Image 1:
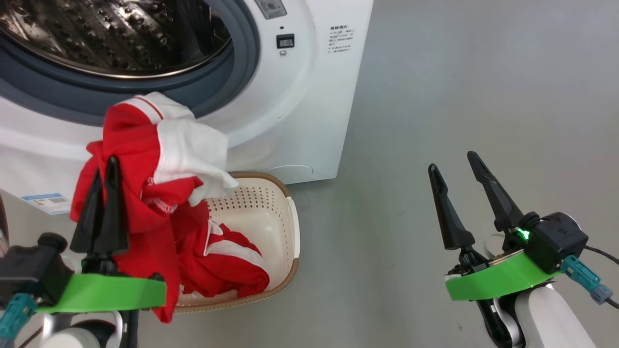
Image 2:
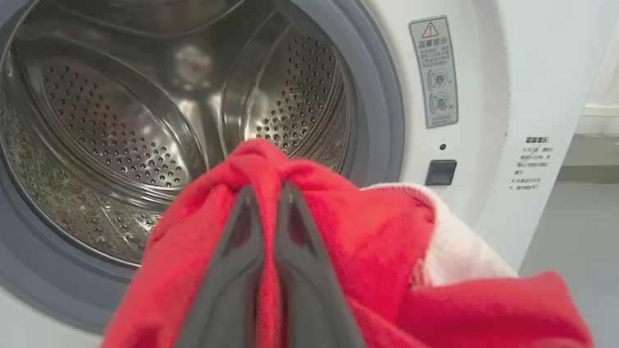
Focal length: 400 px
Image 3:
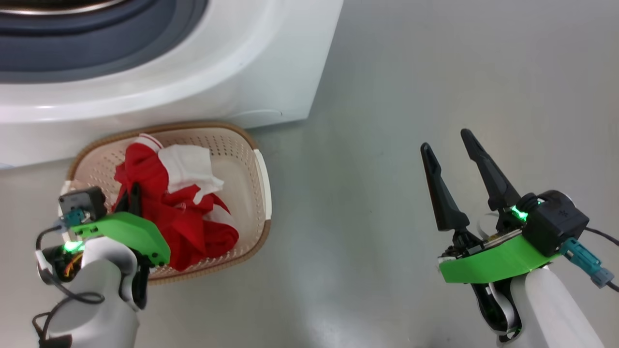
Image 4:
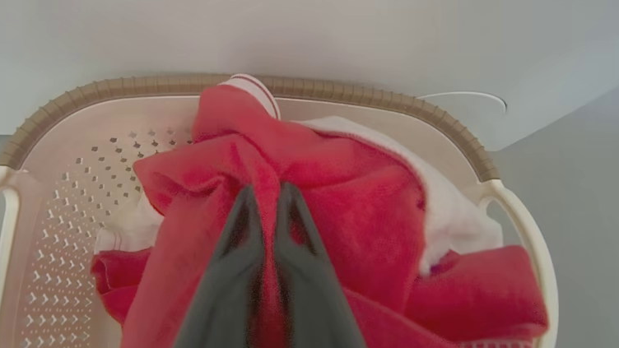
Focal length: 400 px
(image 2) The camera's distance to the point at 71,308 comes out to 31.4 centimeters.
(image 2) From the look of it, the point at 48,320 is 31.6 centimeters from the camera.
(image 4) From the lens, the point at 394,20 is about 24.0 centimeters away.
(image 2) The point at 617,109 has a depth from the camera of 160.9 centimeters.
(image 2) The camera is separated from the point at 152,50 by 57.8 centimeters.
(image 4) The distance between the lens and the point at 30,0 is 18.8 centimeters.
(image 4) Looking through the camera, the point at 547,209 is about 47.6 centimeters away.
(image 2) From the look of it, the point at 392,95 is 29.3 centimeters from the camera.
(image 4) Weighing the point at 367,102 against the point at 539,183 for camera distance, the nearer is the point at 367,102.
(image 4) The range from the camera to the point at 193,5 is 20.8 centimeters.
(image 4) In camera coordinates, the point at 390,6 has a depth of 22.8 centimeters.
